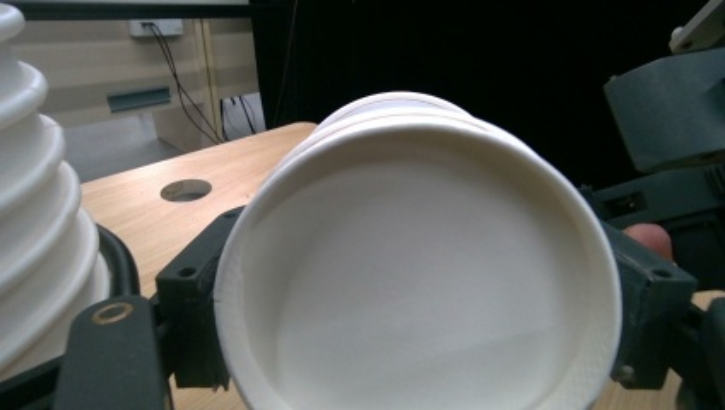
<question>Do you think the spot at (82, 29) or the single white cup located at (418, 274) is closer to the camera? Use a full sentence.</question>
<answer>Measured from the camera, the closer of the spot at (82, 29) and the single white cup located at (418, 274) is the single white cup located at (418, 274).</answer>
<question>The spot at (272, 89) to the single white cup located at (418, 274), how far? Round it. Use a full sentence.</question>
<answer>The estimated distance from the single white cup located at (418, 274) to the spot at (272, 89) is 57 in.</answer>
<question>depth from camera for the spot at (587, 369)
Round it. Use a full sentence.</question>
<answer>The spot at (587, 369) has a depth from the camera of 3 in.</answer>
<question>Who's farther from the camera here, the spot at (262, 352) or the spot at (272, 89)? Use a full sentence.</question>
<answer>Of the spot at (262, 352) and the spot at (272, 89), the camera is farther from the spot at (272, 89).</answer>
<question>Length of the straight line joining the spot at (587, 369) and the spot at (248, 173)? Round it. Use a full sentence.</question>
<answer>The Euclidean distance from the spot at (587, 369) to the spot at (248, 173) measures 16 in.</answer>
<question>What's the camera depth reading for the spot at (421, 231)? Round it. Use a full sentence.</question>
<answer>Seen from the camera, the spot at (421, 231) lies at a depth of 3 in.</answer>
<question>Which has the lower depth value, the spot at (248, 173) or the spot at (520, 248)? Use a full sentence.</question>
<answer>When the spot at (248, 173) and the spot at (520, 248) are compared by distance to the camera, the closer is the spot at (520, 248).</answer>
